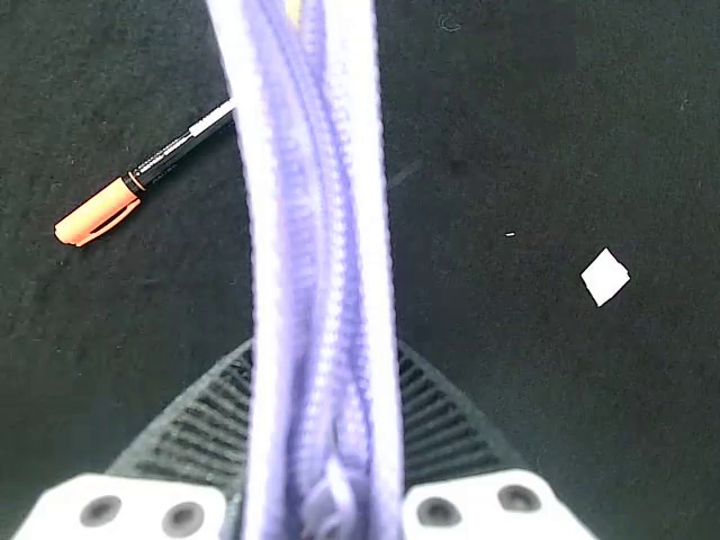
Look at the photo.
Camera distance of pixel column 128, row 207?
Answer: About 24.5 centimetres.
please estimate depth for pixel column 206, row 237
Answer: About 24.9 centimetres.
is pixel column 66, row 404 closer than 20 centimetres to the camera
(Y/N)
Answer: N.
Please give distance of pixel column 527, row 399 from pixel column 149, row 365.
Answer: About 18.9 centimetres.
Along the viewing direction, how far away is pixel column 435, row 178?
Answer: About 25.9 centimetres.
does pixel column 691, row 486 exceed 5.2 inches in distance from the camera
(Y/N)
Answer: Y.
